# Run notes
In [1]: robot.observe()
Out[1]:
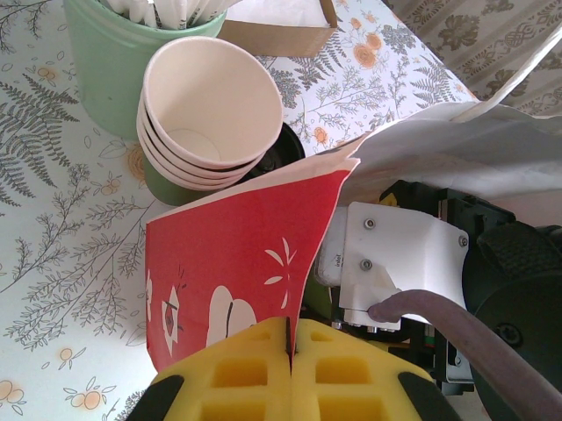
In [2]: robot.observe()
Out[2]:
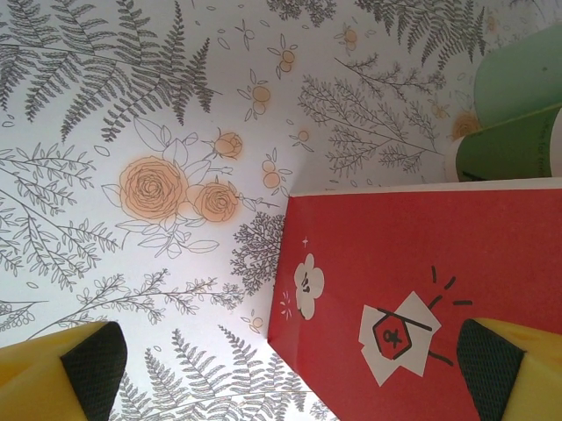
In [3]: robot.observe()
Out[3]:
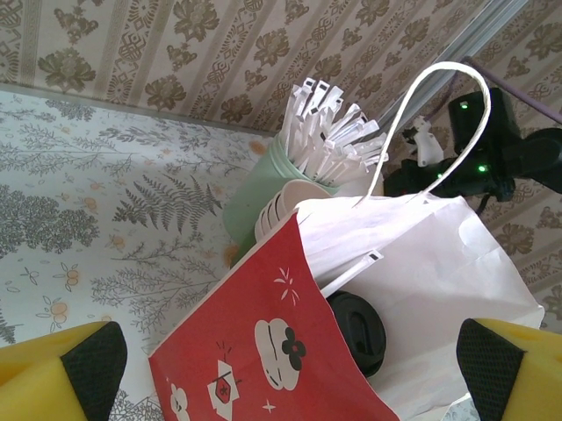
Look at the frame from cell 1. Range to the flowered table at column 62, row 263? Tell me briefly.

The flowered table at column 62, row 263 sits about 0.287 m away.

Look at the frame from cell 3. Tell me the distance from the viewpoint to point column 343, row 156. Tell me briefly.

About 0.358 m from the camera.

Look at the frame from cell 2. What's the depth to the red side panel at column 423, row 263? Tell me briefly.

Its depth is about 0.128 m.

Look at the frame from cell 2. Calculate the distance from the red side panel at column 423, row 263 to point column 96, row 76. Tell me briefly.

They're about 0.204 m apart.

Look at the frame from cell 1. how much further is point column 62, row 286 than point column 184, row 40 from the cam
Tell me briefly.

Point column 62, row 286 sits 0.074 m further back.

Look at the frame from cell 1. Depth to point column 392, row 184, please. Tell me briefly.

I'd say 0.228 m.

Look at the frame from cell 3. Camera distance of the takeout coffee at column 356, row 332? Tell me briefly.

0.331 m, roughly.

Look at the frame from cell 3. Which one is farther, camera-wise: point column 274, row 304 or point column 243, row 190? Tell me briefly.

point column 243, row 190

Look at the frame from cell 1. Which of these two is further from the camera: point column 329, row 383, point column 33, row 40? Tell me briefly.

My answer is point column 33, row 40.

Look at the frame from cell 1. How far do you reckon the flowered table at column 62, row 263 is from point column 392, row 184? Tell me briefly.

I'd say 0.274 m.

